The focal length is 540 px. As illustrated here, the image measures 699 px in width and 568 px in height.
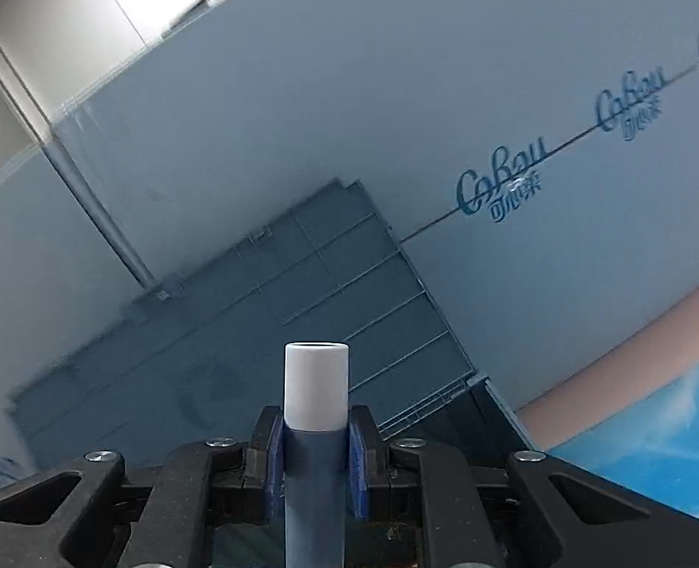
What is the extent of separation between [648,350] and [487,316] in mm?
111

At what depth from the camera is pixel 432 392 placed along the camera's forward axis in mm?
220

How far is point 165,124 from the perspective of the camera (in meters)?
0.220

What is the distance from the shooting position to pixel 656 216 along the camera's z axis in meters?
0.273

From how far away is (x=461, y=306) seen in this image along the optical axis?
273 mm

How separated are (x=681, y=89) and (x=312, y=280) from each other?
8.87 inches

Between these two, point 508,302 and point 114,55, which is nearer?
point 508,302

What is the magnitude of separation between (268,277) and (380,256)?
0.046 meters

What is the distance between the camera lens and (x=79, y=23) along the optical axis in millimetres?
3310

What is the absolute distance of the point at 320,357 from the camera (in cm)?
11.5

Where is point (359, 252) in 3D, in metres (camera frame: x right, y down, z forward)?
(0.004, -0.013, 0.221)

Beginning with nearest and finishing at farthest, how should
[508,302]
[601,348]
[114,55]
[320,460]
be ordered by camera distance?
[320,460] → [508,302] → [601,348] → [114,55]

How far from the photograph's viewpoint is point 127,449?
22.5 cm

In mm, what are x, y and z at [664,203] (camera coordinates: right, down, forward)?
(179, -45, 271)

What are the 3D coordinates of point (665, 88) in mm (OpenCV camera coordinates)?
(171, -104, 245)

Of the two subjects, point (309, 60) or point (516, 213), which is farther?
point (516, 213)

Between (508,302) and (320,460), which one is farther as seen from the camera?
(508,302)

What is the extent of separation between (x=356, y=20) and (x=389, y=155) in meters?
0.062

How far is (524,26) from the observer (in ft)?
0.739

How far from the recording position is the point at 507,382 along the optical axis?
299 millimetres

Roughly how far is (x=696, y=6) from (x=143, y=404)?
0.351 m

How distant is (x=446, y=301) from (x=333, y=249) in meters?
0.076

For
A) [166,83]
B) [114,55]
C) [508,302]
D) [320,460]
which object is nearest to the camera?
[320,460]
